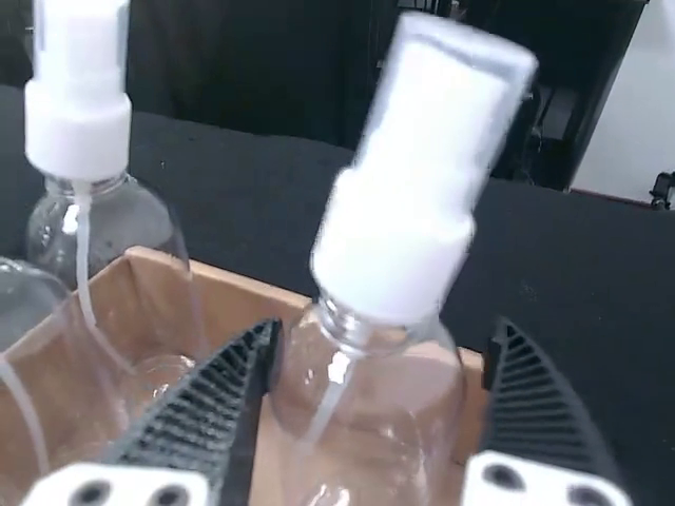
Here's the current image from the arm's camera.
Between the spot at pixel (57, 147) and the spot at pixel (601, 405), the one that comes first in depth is the spot at pixel (57, 147).
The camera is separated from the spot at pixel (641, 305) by 22.3 cm.
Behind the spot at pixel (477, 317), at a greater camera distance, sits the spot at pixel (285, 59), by 34.3 cm.
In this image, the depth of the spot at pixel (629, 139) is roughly 150.3 cm.
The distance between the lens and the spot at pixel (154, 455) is 8.3 cm.
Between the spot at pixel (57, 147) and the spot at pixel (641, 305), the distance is 24.1 cm.
